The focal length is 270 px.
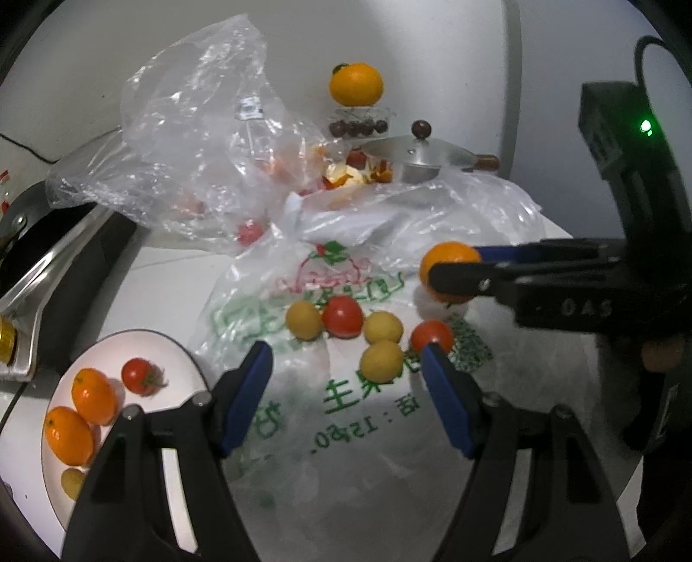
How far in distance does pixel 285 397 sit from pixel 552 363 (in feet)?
0.633

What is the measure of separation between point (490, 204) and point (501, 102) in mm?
711

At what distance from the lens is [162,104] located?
0.530ft

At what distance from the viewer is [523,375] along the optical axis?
144 millimetres

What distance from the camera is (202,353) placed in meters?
0.158

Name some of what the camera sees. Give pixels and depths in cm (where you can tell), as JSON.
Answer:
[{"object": "crumpled clear bag", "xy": [190, 143]}, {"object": "tomato", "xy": [139, 376], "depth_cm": 12.4}, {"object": "white plate", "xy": [173, 359], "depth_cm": 13.7}]

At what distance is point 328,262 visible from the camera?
197 millimetres

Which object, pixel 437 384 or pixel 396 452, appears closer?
pixel 437 384

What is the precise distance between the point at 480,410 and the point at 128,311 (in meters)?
0.301

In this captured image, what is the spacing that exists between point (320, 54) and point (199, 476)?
623mm

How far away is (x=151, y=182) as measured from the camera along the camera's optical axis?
0.250 m

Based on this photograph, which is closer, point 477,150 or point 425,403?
point 425,403

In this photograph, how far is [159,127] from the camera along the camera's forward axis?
0.172 metres

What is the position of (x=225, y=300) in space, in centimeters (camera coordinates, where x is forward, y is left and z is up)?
(17.2, 8.3, -1.5)

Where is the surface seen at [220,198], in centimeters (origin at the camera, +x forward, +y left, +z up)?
(24.0, 12.6, 8.2)

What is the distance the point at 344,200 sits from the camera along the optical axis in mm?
189

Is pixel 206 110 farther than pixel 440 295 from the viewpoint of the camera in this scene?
Yes

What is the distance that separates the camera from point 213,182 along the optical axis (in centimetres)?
23.3
